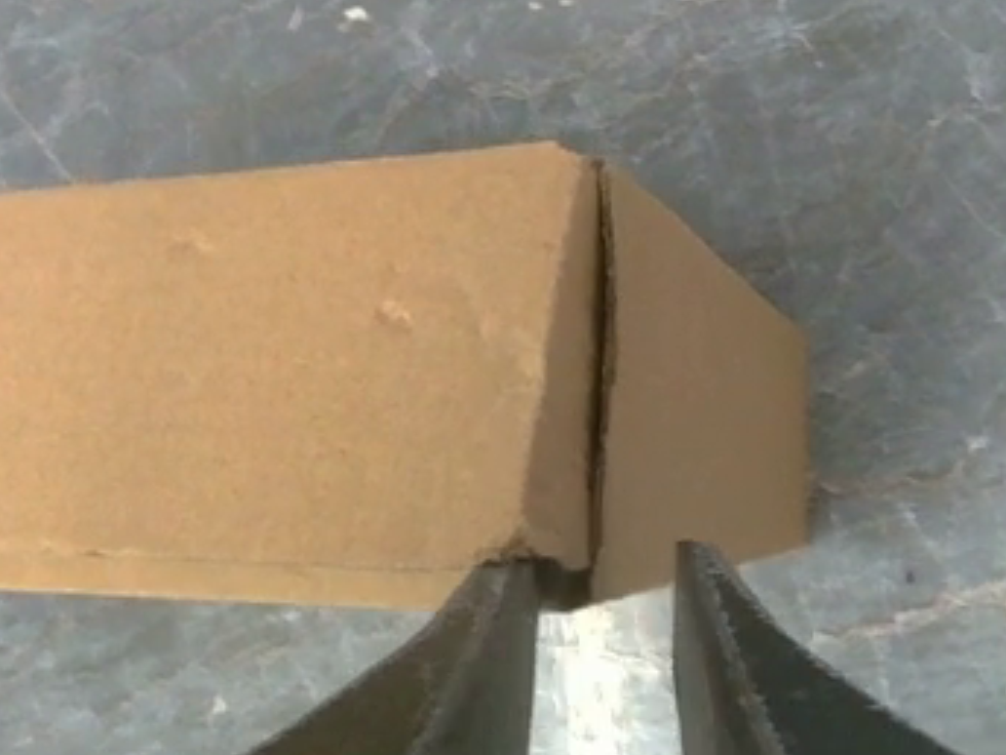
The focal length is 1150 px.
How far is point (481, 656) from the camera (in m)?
0.103
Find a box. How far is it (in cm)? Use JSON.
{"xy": [346, 384], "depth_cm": 15.6}
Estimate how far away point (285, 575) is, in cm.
15.6
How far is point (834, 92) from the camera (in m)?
0.326
